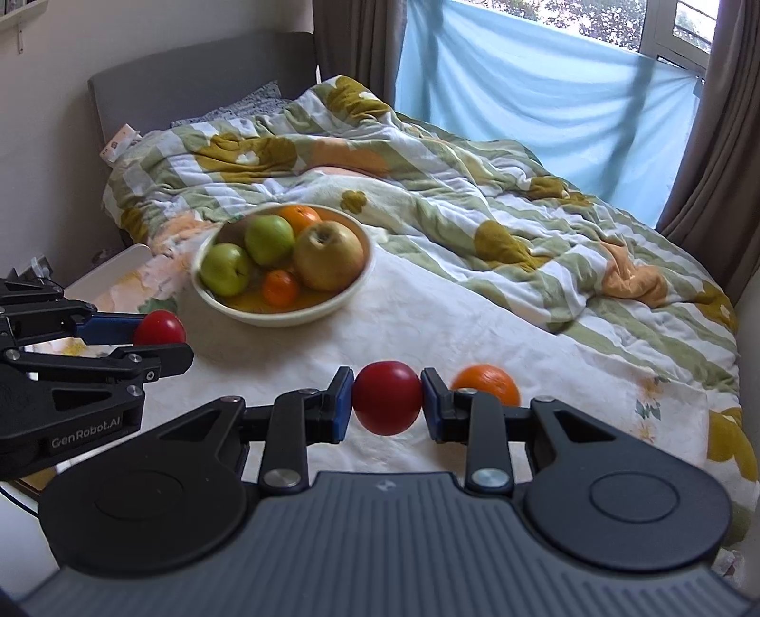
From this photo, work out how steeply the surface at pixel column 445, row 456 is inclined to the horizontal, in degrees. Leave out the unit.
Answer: 0
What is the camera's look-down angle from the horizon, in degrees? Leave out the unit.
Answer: 46
